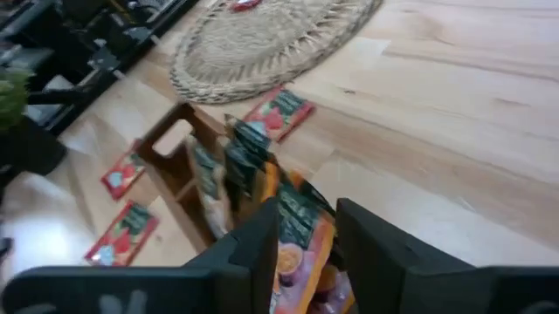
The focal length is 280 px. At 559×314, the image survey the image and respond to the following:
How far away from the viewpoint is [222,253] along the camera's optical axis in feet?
0.212

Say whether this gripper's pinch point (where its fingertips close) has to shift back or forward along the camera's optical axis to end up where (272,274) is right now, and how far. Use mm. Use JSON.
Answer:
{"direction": "back", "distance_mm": 22}

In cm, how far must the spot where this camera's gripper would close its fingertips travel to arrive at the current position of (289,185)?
4.4

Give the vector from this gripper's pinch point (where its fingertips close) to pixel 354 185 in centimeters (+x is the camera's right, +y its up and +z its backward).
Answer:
(4.6, -0.1, -10.2)

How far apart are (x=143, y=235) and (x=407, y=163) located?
0.821 ft

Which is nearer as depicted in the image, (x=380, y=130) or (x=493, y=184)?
(x=493, y=184)

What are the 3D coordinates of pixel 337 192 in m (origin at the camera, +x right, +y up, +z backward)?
(0.044, -0.025, -0.214)

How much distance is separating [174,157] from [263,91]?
0.123m

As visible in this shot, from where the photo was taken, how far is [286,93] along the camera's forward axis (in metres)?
0.301

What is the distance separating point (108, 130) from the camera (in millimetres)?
458

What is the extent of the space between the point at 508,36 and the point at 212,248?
0.276 meters

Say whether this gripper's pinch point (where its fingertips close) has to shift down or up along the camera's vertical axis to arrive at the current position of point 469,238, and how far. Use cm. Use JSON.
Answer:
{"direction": "down", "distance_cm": 2.7}

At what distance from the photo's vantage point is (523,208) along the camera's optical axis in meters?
0.157

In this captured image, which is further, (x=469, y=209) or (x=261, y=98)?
(x=261, y=98)

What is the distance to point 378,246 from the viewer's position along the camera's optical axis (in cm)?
6.9

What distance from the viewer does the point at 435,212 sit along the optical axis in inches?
6.94

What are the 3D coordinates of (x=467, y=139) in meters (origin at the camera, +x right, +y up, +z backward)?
(0.129, 0.013, -0.191)

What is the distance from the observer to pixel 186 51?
1.591 ft

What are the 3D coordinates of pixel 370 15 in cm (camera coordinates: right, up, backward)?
(10.3, 16.1, -31.4)

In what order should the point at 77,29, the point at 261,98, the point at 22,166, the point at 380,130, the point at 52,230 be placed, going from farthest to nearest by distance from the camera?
the point at 77,29
the point at 22,166
the point at 52,230
the point at 261,98
the point at 380,130

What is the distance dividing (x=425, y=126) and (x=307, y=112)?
0.105 meters

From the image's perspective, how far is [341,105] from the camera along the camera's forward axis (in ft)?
0.855

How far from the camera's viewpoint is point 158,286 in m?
0.036

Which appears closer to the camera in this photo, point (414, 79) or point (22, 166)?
point (414, 79)

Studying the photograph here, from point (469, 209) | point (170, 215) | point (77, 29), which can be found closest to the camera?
point (469, 209)

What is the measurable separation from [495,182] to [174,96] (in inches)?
15.51

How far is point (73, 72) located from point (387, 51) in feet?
3.074
